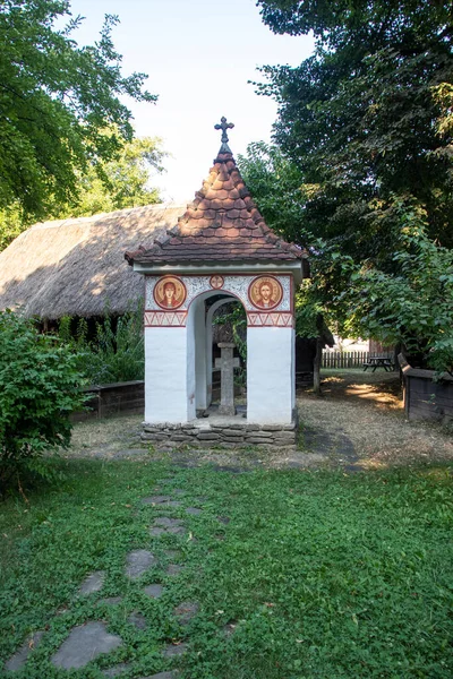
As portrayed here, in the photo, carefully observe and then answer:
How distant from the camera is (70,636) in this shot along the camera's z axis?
2805mm

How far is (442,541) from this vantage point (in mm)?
4031

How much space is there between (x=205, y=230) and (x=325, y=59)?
7928 mm

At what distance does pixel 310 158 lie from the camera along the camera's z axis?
12336mm

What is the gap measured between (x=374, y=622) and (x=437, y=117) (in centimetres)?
1002

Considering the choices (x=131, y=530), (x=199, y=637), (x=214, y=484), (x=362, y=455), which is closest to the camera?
(x=199, y=637)

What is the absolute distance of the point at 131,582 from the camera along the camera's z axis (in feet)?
11.1

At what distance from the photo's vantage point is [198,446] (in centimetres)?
784

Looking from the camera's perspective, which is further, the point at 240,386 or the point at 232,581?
the point at 240,386

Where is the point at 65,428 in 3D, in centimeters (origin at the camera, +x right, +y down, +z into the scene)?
(-172, 94, 539)

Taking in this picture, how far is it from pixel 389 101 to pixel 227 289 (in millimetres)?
5761

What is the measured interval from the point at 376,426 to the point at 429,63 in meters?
7.38

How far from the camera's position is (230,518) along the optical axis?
455 centimetres

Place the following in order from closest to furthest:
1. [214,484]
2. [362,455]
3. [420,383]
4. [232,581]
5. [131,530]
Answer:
1. [232,581]
2. [131,530]
3. [214,484]
4. [362,455]
5. [420,383]

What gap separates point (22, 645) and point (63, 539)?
1322mm

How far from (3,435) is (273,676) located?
3423mm

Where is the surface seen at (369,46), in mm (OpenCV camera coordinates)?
(3540, -7233, 12523)

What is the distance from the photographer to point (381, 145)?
10.4m

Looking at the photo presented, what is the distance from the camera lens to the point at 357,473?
6250 mm

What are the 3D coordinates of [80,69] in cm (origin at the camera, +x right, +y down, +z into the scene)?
(-284, -527, 990)

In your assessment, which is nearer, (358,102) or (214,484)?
(214,484)

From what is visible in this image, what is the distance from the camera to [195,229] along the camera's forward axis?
27.8ft

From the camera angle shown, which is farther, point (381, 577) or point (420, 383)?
point (420, 383)
